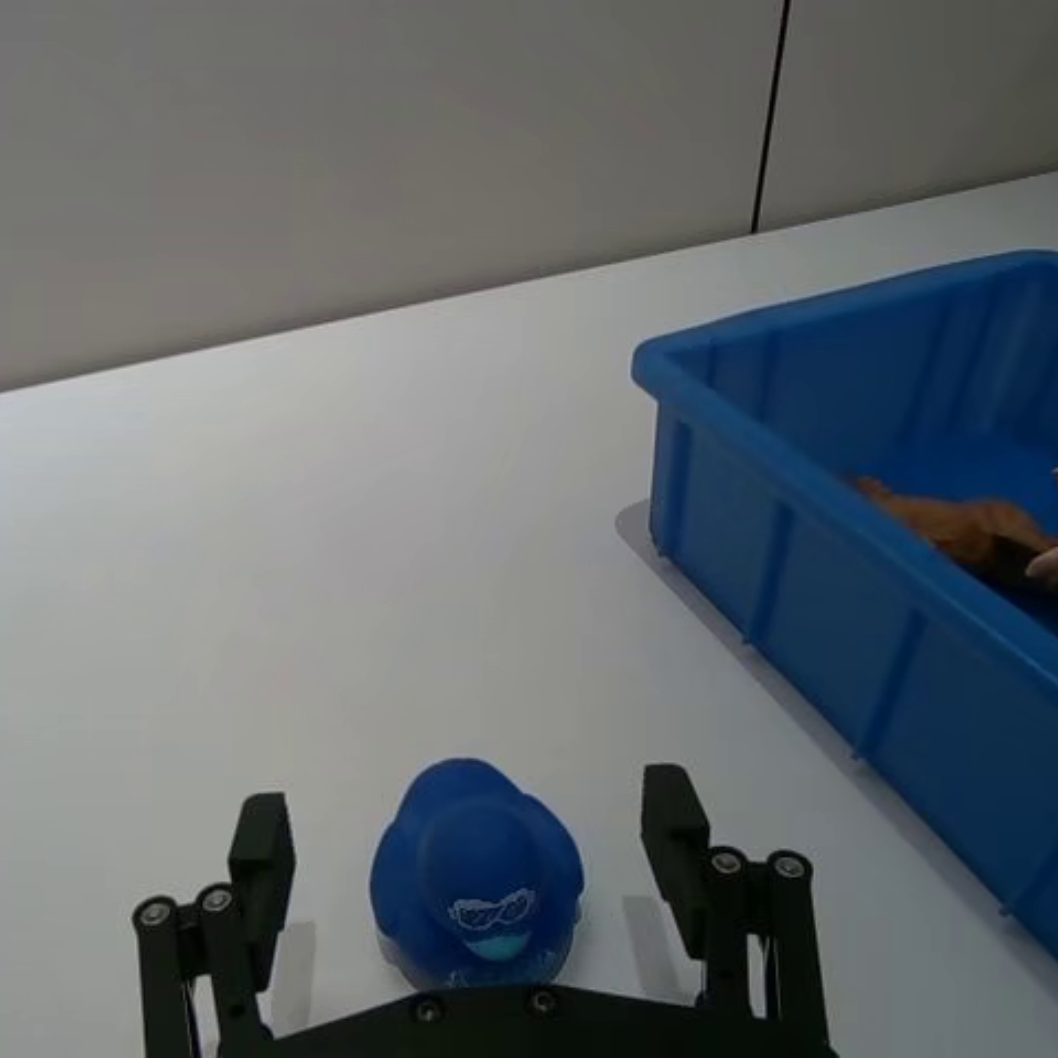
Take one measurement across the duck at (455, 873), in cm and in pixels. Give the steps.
Real span ≈ 4.5 cm
Edges: (371, 873), (583, 873)
Span in pixels = 583 - 371 = 212 px
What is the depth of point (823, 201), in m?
0.56
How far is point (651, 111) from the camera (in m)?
0.48
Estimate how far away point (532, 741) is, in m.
0.24
